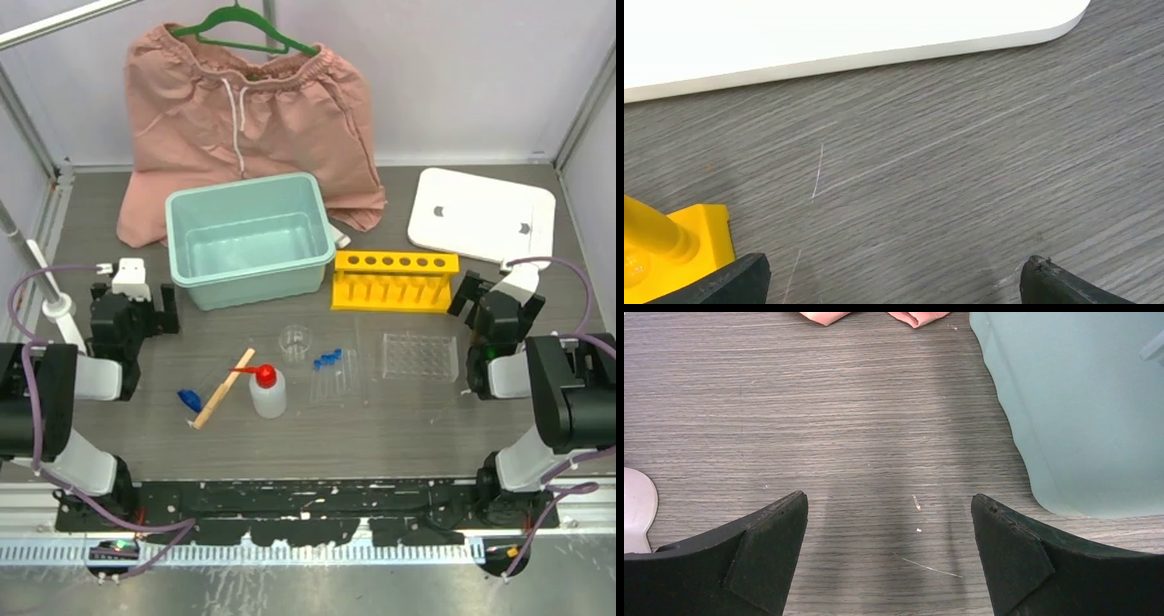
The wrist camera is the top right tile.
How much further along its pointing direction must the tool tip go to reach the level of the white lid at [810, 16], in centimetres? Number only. 15.0
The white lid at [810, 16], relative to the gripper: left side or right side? left
